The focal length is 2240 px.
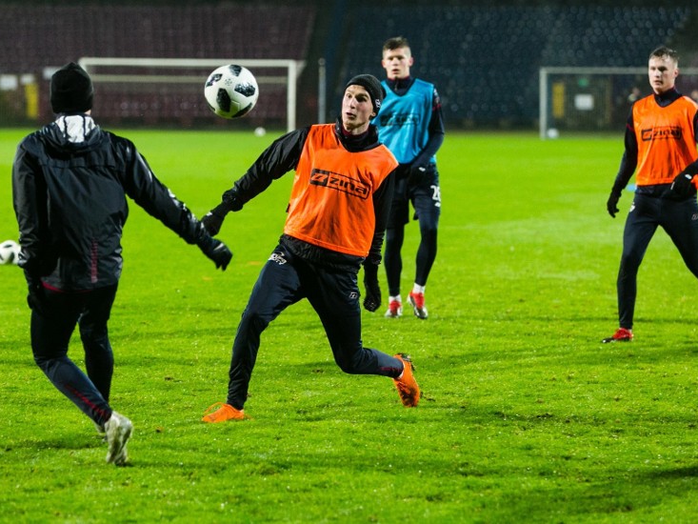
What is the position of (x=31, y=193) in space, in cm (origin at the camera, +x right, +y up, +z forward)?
(-136, 29, 963)

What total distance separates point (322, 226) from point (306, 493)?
2352mm

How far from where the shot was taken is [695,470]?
34.1 feet

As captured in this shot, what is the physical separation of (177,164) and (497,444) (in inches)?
1606

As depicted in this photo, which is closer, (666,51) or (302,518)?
(302,518)

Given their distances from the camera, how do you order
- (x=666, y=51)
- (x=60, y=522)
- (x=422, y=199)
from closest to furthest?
(x=60, y=522) < (x=666, y=51) < (x=422, y=199)

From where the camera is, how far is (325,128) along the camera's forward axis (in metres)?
11.8

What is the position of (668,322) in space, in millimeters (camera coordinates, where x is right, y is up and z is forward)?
(2617, -495, 18331)

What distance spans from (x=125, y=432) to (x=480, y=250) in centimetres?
1718

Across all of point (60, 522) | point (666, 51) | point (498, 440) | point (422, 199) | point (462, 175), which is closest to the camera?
point (60, 522)

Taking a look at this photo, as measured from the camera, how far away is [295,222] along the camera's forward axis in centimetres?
1180

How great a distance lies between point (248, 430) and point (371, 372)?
1012 mm

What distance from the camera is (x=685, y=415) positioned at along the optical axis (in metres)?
12.4

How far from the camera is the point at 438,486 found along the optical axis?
390 inches

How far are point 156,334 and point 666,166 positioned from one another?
4049 millimetres

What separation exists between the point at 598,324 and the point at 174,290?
4789 mm

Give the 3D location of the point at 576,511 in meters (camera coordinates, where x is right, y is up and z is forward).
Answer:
(0.94, -1.03, 9.29)

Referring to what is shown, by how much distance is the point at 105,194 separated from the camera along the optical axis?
9.96m

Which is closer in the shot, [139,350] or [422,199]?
[139,350]

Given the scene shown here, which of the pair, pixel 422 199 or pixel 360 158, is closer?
pixel 360 158

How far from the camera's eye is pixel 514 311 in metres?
19.4

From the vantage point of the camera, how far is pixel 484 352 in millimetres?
15910

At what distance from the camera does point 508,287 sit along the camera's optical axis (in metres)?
21.9
